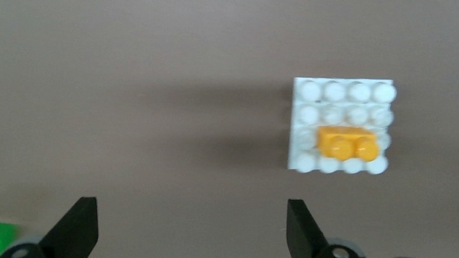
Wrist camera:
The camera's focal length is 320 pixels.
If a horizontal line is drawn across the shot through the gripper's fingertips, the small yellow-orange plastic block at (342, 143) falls above it.
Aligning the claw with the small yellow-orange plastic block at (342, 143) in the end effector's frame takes 166 millimeters right and 28 millimeters down.
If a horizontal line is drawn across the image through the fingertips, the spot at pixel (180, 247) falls below it.
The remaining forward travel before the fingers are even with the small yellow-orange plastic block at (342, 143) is 221 millimeters.
